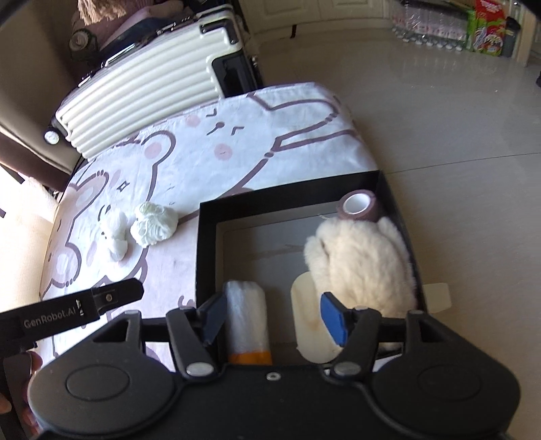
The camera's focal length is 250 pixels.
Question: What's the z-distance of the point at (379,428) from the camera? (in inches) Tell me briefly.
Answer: In camera coordinates, the point at (379,428) has a depth of 1.4 in.

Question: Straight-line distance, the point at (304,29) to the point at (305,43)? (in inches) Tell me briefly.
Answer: As the crow flies, the point at (304,29) to the point at (305,43) is 5.8 in.

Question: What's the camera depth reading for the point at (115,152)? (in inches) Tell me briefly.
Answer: The point at (115,152) lies at roughly 19.2 in from the camera.

